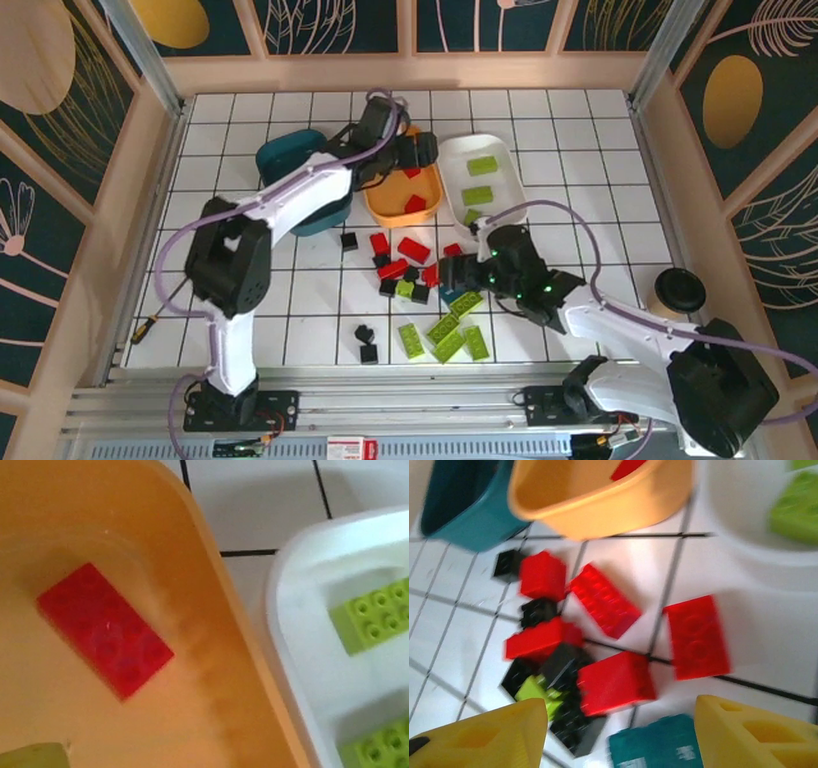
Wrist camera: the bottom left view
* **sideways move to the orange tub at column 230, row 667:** 1.1 cm left
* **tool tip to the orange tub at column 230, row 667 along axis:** 10.8 cm
